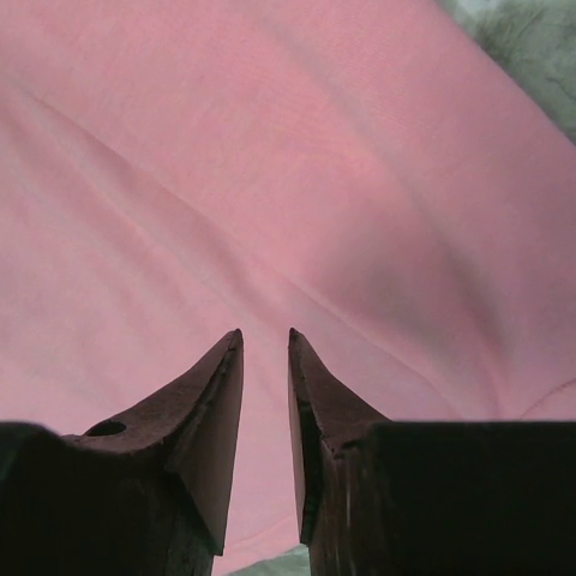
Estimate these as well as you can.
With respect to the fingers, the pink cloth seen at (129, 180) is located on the left.
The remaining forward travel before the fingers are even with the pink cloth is 6.1 cm.
